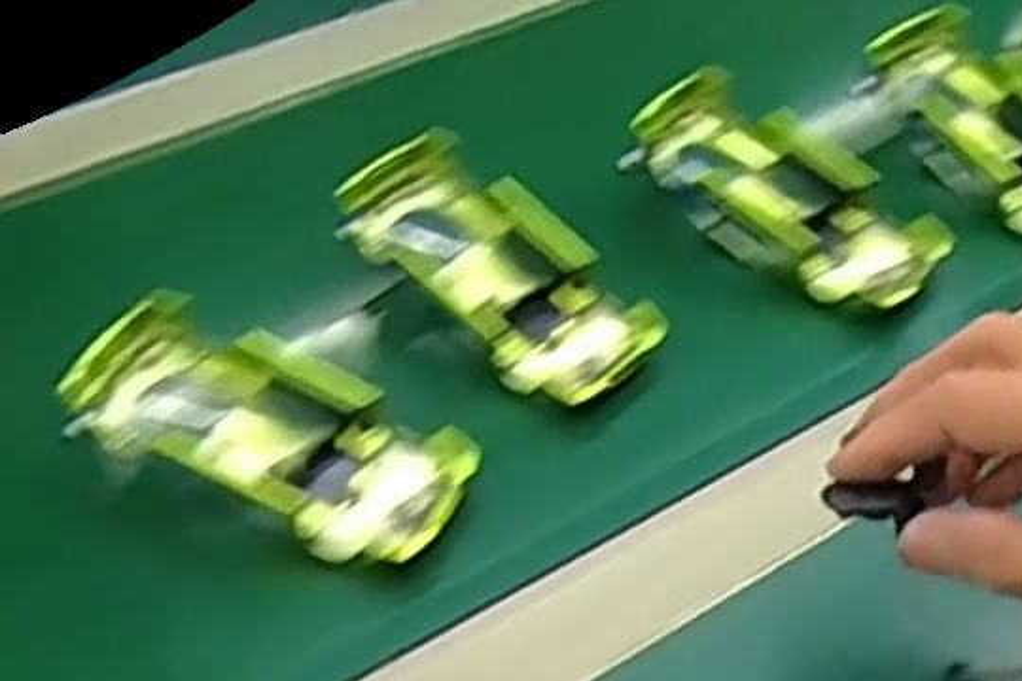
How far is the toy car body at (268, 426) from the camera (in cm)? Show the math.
Edges: (87, 344), (449, 522)
Physical span ≈ 14.0 cm
Span in the image = sqrt((449 - 87)^2 + (522 - 344)^2) = 403 px
Focal length ≈ 1300 px
Depth = focal length * physical span / span in the image = 1300 * 14.0 / 403 = 45.2 cm
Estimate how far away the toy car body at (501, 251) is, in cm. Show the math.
Edges: (373, 159), (621, 383)
Physical span ≈ 13.1 cm
Span in the image = sqrt((621 - 373)^2 + (383 - 159)^2) = 334 px
Depth = focal length * physical span / span in the image = 1300 * 13.1 / 334 = 51.0 cm
